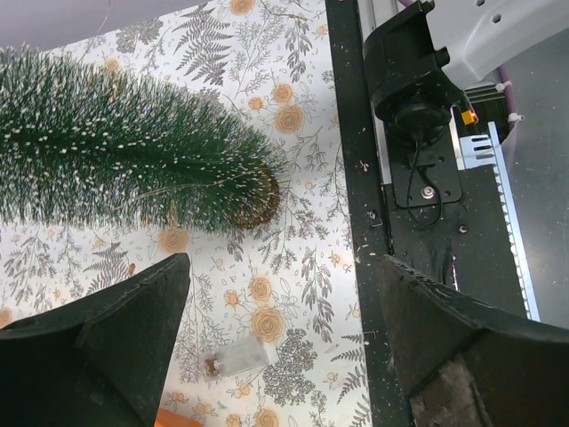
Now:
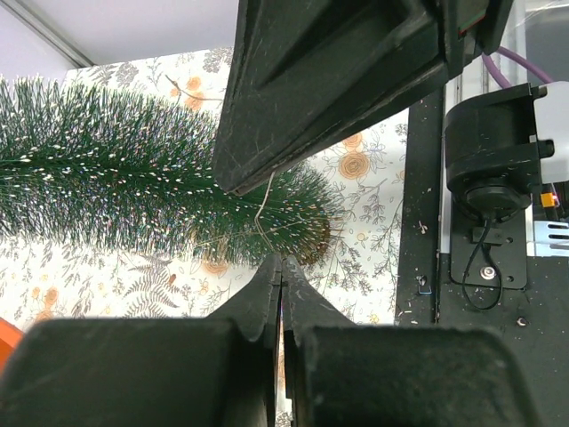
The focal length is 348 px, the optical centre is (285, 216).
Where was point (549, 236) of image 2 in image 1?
[474, 148]
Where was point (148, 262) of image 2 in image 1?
[103, 258]
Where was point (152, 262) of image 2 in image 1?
[107, 257]
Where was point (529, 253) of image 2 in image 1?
[459, 168]
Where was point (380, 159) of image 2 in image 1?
[313, 109]
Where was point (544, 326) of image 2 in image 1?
[482, 228]
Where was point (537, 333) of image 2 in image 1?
[477, 236]
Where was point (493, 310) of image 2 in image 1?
[438, 225]
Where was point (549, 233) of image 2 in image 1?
[474, 146]
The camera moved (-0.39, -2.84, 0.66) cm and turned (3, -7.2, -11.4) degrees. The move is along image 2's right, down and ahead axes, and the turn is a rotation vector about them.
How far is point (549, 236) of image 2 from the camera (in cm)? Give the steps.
In image 1: (474, 148)
Lens distortion: small
Without the rotation = (474, 148) rotated by (-3, 7.2, 11.4) degrees = (542, 208)
Shift in y = 208 - 236 = -28 px
Pixels from centre = 208 - 216 = -8 px
Depth = (focal length × move down - pixels from centre × move ahead) / shift = (348 × (-2.84) - (-8) × 0.66) / (-28) = (-988.32 - (-5.28)) / (-28) = -983.04 / (-28) = 35.1 cm
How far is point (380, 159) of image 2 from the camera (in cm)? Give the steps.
In image 1: (313, 109)
Lens distortion: small
Without the rotation = (313, 109) rotated by (-3, 7.2, 11.4) degrees = (376, 138)
Shift in y = 138 - 159 = -21 px
Pixels from centre = 138 - 216 = -78 px
Depth = (focal length × move down - pixels from centre × move ahead) / shift = (348 × (-2.84) - (-78) × 0.66) / (-21) = (-988.32 - (-51.48)) / (-21) = -936.84 / (-21) = 44.6 cm
